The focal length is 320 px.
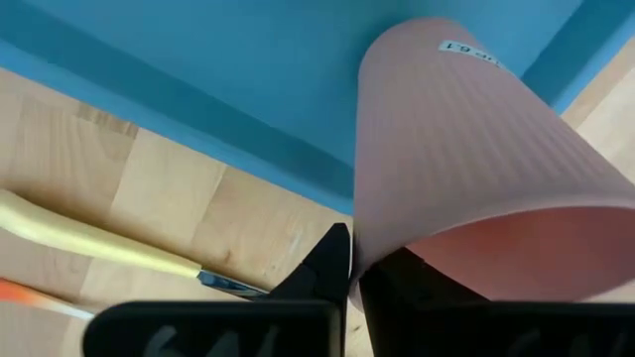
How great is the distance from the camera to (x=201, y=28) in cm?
14.5

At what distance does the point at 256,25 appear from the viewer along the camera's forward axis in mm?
148

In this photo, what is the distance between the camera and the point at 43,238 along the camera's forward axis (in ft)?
0.556

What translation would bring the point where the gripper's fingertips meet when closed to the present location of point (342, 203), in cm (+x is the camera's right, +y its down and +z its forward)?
(0.3, -0.5, 7.1)

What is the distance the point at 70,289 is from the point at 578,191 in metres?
0.262

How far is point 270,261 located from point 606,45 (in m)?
0.220

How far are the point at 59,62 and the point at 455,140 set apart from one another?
15.3 cm

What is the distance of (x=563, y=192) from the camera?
0.061 meters

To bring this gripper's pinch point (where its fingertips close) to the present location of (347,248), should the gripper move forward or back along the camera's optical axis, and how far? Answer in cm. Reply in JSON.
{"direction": "back", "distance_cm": 2.6}

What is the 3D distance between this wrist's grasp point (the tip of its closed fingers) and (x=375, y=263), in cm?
3.1

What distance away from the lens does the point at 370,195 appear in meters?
0.084

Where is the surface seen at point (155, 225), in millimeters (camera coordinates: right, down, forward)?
(-98, 27, 192)

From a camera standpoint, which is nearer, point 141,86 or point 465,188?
point 465,188

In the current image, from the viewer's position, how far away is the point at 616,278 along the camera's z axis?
8.4cm

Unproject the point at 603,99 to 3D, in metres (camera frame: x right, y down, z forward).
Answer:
(0.180, -0.051, 0.201)

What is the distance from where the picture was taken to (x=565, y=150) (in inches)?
2.80

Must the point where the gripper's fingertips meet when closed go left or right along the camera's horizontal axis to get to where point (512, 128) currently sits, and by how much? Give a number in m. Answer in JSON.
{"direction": "right", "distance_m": 0.036}

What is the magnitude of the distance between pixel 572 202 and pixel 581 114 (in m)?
0.193

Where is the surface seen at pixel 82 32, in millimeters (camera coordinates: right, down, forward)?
(-103, -65, 138)

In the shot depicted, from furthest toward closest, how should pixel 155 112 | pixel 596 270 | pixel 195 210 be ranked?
pixel 195 210 → pixel 155 112 → pixel 596 270

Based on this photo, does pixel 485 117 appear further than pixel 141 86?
No

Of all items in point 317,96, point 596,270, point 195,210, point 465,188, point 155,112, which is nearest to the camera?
point 465,188

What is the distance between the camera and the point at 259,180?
188mm

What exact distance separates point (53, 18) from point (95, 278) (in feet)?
0.492

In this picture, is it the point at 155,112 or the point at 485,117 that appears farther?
the point at 155,112

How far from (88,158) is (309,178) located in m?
0.116

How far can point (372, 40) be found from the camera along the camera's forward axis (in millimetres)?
159
